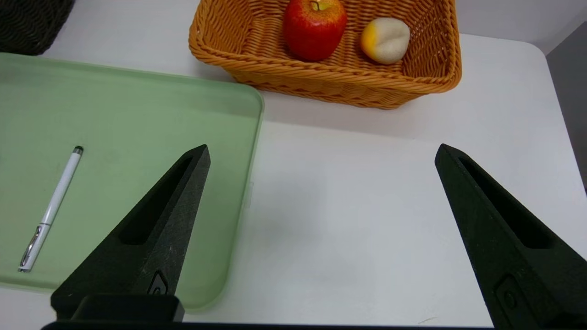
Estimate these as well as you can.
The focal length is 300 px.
camera to pixel (533, 293) distance pls
Answer:
Approximately 0.066 m
What is the Euclidean distance between pixel (185, 205) and pixel (262, 189)?
Answer:
Approximately 0.247 m
Compared with pixel (262, 189), is pixel (185, 205) farther from the camera?
Answer:
No
What's the camera depth reading for pixel (535, 206)?
Answer:
Approximately 0.348 m
Is pixel (7, 132) at less than 0.9 m from the camera?
Answer:
Yes
